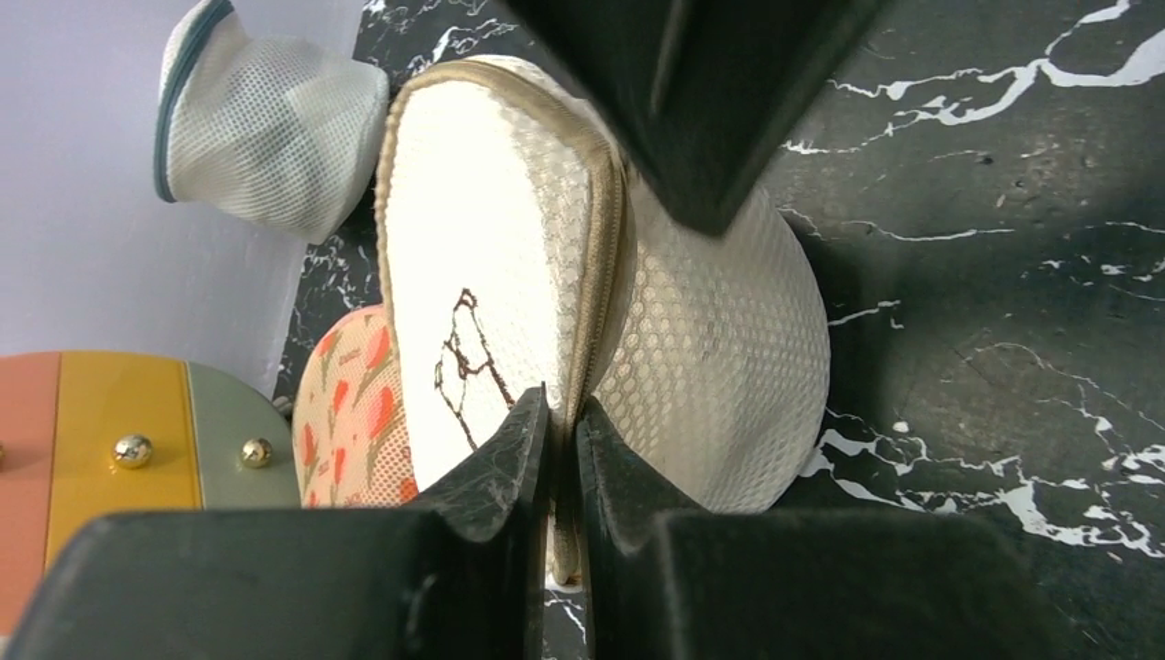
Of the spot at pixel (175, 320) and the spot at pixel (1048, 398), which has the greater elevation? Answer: spot at pixel (175, 320)
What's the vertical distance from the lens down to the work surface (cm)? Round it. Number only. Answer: 22
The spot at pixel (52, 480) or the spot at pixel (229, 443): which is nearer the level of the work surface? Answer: spot at pixel (229, 443)
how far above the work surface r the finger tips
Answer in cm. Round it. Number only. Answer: 12
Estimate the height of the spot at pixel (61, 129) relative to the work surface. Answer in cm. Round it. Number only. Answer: 19
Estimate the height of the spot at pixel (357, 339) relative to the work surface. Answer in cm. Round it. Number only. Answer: 5
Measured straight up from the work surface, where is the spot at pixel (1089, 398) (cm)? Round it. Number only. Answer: 0
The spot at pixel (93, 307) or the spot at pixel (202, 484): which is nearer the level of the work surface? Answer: spot at pixel (202, 484)
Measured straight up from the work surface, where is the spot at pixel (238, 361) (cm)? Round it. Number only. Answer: 3
